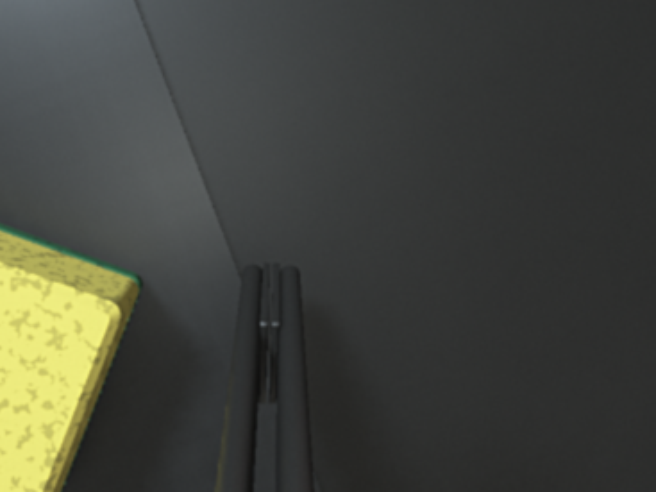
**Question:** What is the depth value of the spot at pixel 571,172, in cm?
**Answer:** It's roughly 16.0 cm from the lens.

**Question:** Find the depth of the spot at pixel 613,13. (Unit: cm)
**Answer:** Its depth is about 15.4 cm.

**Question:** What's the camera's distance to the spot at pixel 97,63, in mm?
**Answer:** The camera is 123 mm from the spot at pixel 97,63.

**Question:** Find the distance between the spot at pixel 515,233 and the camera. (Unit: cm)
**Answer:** Somewhere near 16.0 cm.

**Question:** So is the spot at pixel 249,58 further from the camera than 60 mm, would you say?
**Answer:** yes

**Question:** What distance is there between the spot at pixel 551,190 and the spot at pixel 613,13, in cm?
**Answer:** I get 5.7 cm.

